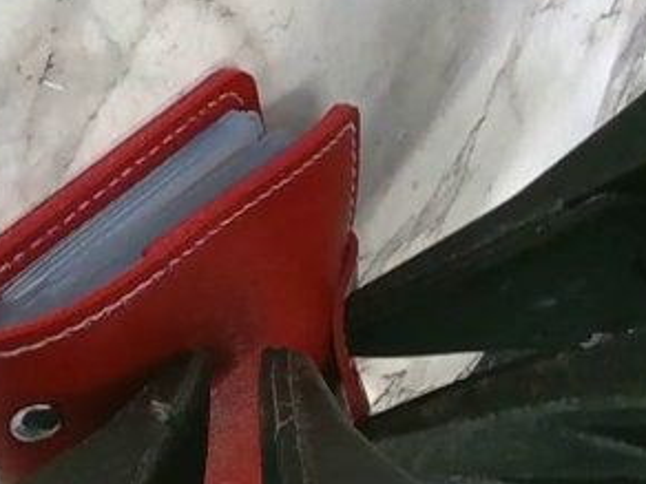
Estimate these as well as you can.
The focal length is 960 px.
Given the surface at (633, 45) and the card holder at (155, 257), the farther one from the lens is the surface at (633, 45).
The difference in camera distance, the surface at (379, 237) minus the surface at (498, 390), is 6.7 cm.
Of the surface at (618, 341) and the surface at (324, 310), the one in front from the camera's view is the surface at (618, 341).
The camera's distance to the surface at (144, 34) comes out to 14.1 cm.
As the crow flies, the surface at (633, 45) to the card holder at (155, 257) is 24.3 cm.
